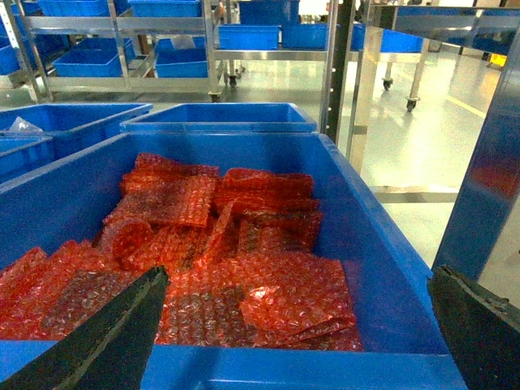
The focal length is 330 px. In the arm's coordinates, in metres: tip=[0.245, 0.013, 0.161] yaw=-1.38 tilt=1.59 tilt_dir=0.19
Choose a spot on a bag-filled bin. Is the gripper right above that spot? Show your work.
Bag-filled bin: at (325, 369)
Going straight down, the gripper lands at: (288, 368)
Offset right in the picture ≈ 0.013 m
Offset up in the picture ≈ 0.000 m
Picture right, in the arm's axes = (cos(yaw), sin(yaw)) = (cos(-1.38), sin(-1.38)) = (0.190, -0.982)
Picture up, in the arm's axes = (-sin(yaw), cos(yaw)) = (0.982, 0.190)
Move = offset right * picture right + offset up * picture up = 0.013 * (0.190, -0.982) + 0.000 * (0.982, 0.190) = (0.002, -0.013) m
Goal = tip + move = (0.245, 0.013) + (0.002, -0.013) = (0.247, 0.000) m
Distance to move = sqrt(0.002^2 + (-0.013)^2) = 0.013 m
Lined up (within 0.02 m)? 0.013 < 0.02, so yes
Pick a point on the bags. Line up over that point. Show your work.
Bags: at (210, 260)
Going straight down, the gripper lands at: (288, 368)
Offset right in the picture ≈ -0.067 m
Offset up in the picture ≈ 0.179 m
Picture right, in the arm's axes = (cos(yaw), sin(yaw)) = (cos(-1.38), sin(-1.38)) = (0.190, -0.982)
Picture up, in the arm's axes = (-sin(yaw), cos(yaw)) = (0.982, 0.190)
Move = offset right * picture right + offset up * picture up = -0.067 * (0.190, -0.982) + 0.179 * (0.982, 0.190) = (0.163, 0.100) m
Goal = tip + move = (0.245, 0.013) + (0.163, 0.100) = (0.408, 0.113) m
Distance to move = sqrt(0.163^2 + 0.100^2) = 0.191 m
Lined up before the move (within 0.02 m)? 0.191 >= 0.02, so no
